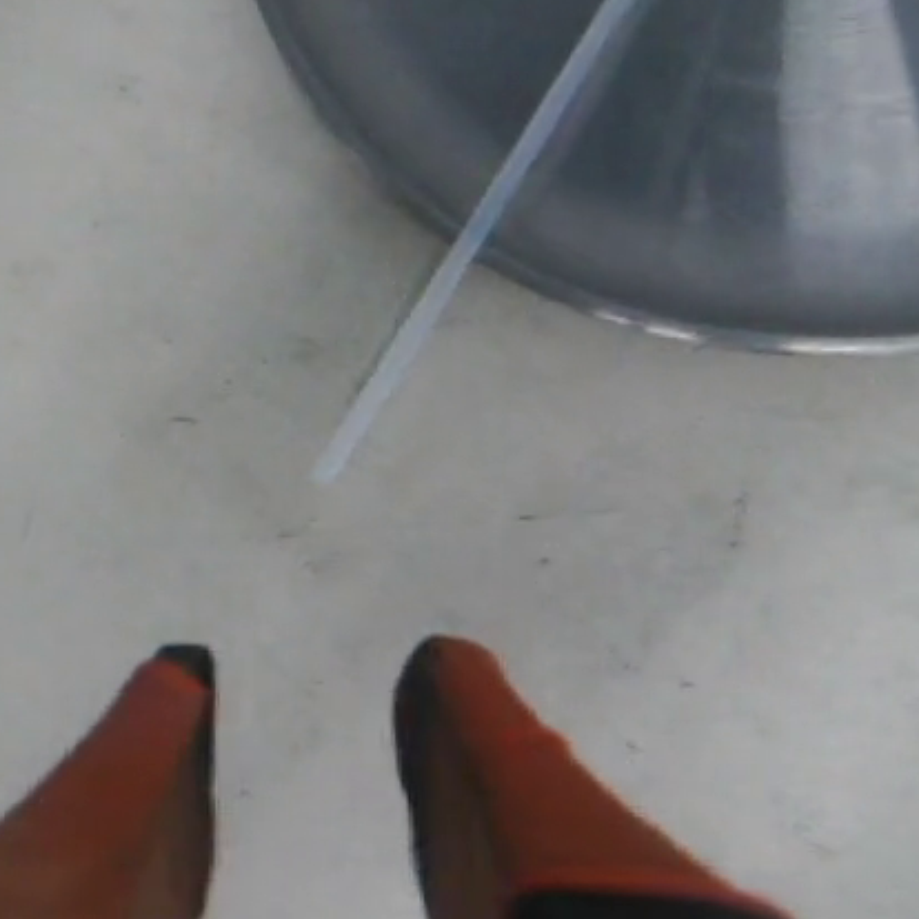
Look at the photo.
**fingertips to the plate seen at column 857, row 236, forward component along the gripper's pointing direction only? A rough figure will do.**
About 13 cm, forward only.

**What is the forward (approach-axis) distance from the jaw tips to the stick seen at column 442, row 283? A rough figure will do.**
15 cm along the approach axis.

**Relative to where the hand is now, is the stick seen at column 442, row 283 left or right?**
Right, no doubt.

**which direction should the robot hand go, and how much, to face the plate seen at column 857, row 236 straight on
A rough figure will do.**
Jog 11 cm to the right and 3 cm up.

